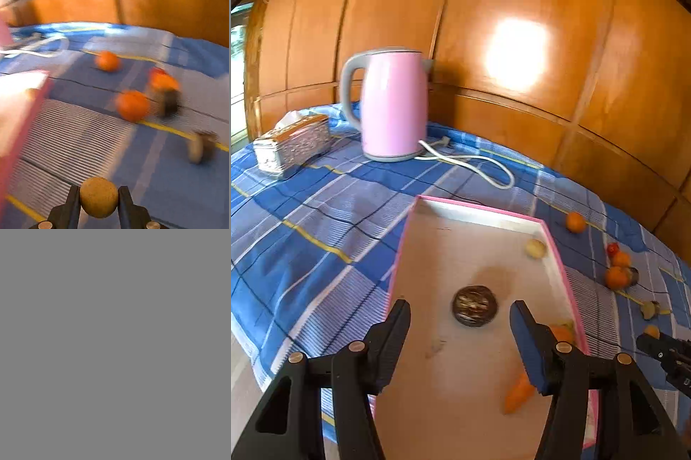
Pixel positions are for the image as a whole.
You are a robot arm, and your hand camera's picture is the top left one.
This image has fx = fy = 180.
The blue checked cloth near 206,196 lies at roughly 14.8 cm from the camera.
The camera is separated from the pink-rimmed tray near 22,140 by 21.1 cm.
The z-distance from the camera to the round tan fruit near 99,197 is 10.1 cm.
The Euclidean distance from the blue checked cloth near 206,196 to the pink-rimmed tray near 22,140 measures 21.5 cm.
